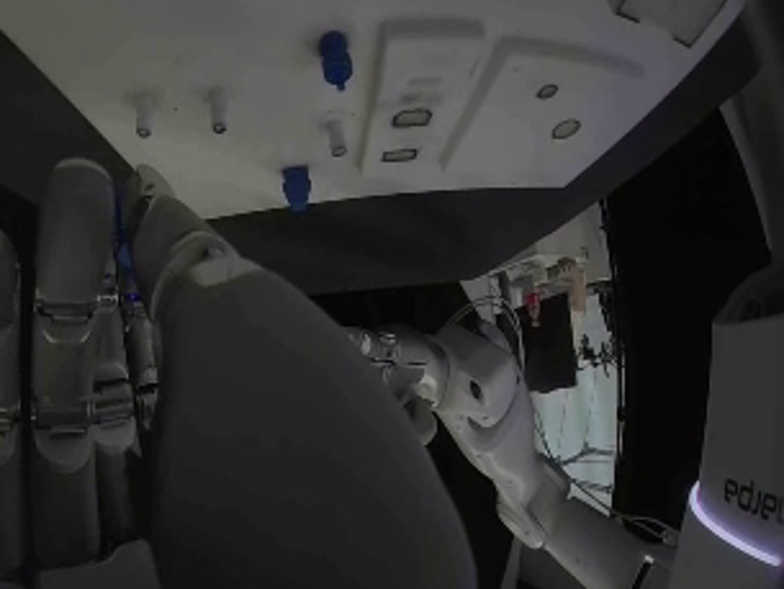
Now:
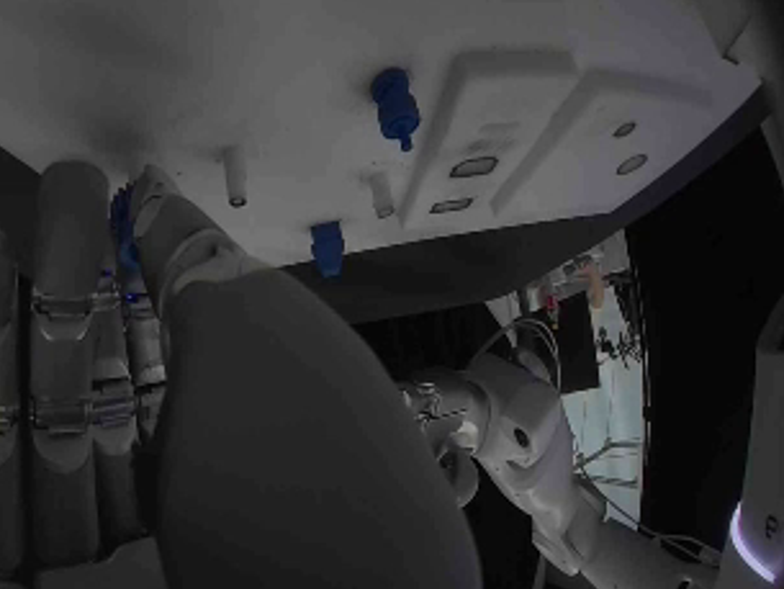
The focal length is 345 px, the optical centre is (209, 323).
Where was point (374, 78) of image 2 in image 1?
[320, 38]
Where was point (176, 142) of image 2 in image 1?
[175, 81]
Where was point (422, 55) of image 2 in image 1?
[356, 22]
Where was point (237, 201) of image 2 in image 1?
[219, 128]
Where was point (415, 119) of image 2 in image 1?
[348, 68]
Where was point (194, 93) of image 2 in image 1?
[190, 44]
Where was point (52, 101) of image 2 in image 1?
[90, 40]
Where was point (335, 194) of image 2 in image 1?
[299, 137]
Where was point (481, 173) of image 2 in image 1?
[419, 125]
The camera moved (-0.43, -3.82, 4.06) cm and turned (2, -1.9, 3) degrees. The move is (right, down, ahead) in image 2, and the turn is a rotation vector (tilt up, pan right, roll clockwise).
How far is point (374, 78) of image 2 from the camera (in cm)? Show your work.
Same point in image 1: (320, 38)
Lens distortion: too large to triangulate
Depth by eye ≈ 9.7 cm
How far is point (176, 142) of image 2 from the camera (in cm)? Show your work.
Same point in image 1: (175, 81)
Lens distortion: too large to triangulate
Depth by eye ≈ 12.5 cm
